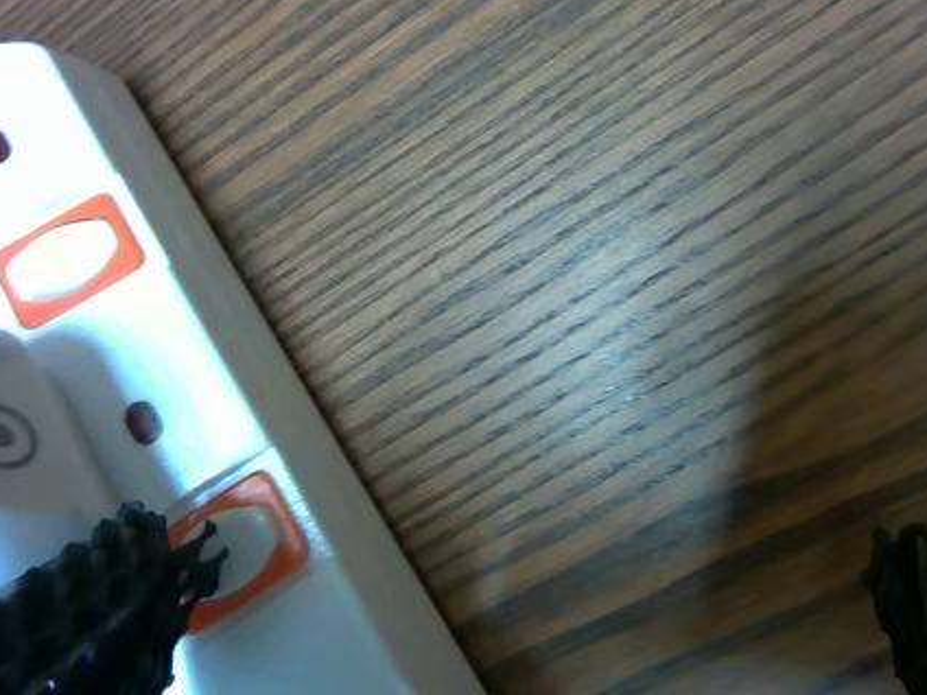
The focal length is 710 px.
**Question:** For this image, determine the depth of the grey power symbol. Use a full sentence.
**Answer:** The z-distance from the camera to the grey power symbol is 89 millimetres.

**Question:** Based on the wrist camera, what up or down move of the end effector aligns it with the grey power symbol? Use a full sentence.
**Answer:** Aligning the fingers with the grey power symbol, as seen in the wrist camera, takes a vertical move of 19 millimetres up.

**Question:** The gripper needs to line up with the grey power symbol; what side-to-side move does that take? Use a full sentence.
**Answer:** The left-right offset of the grey power symbol with respect to the end effector is 68 millimetres to the left.

